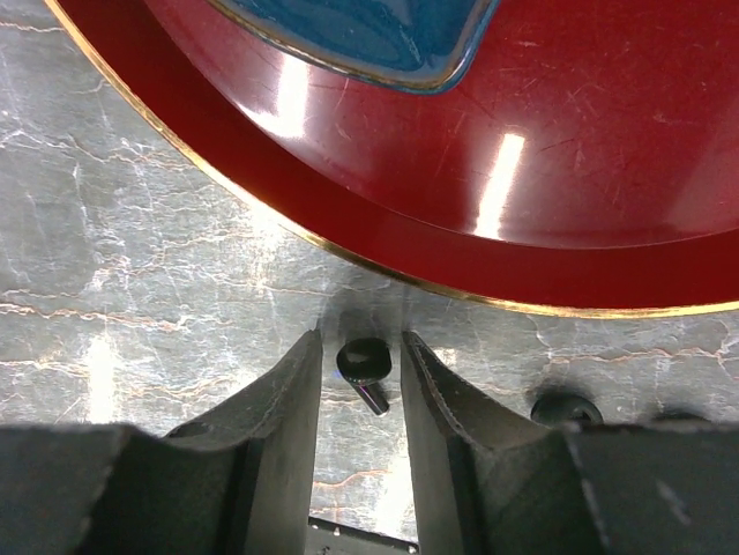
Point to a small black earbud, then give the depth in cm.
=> [365, 364], 14.6 centimetres
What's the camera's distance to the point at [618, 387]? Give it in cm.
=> 15.1 centimetres
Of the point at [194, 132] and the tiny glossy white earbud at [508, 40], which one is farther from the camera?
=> Not in frame
